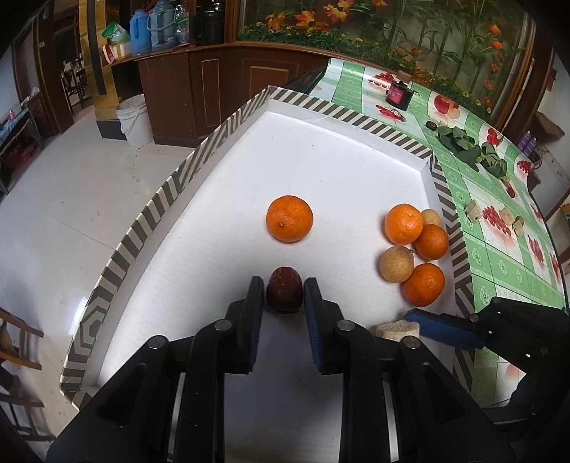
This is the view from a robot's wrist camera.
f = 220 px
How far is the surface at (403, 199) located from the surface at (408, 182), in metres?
0.04 m
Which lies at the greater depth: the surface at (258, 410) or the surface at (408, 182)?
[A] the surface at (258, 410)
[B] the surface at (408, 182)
B
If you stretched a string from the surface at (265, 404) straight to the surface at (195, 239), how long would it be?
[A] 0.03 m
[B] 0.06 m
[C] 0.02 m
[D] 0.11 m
D
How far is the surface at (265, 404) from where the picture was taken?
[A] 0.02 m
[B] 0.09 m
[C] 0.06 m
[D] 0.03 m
B
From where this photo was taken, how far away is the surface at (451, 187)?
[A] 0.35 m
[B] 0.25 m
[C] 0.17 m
B
